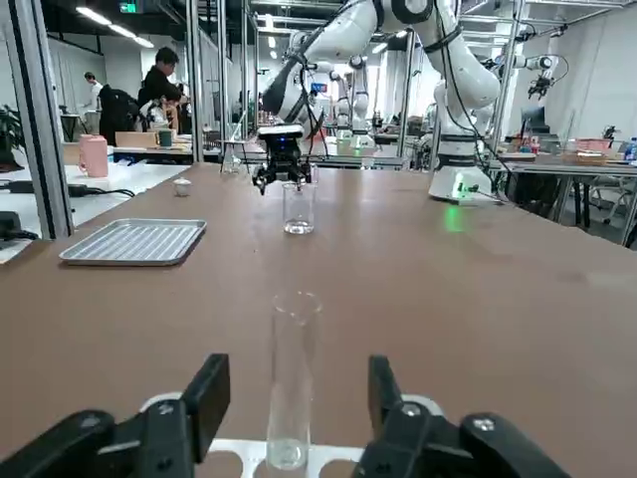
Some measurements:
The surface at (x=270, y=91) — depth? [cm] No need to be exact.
88 cm

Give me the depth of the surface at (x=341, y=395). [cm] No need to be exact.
36 cm

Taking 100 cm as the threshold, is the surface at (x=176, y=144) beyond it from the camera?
yes

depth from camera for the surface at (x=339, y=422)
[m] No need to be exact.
0.32 m

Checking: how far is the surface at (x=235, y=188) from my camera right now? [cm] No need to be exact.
129 cm

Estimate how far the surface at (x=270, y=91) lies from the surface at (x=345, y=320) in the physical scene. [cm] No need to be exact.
61 cm

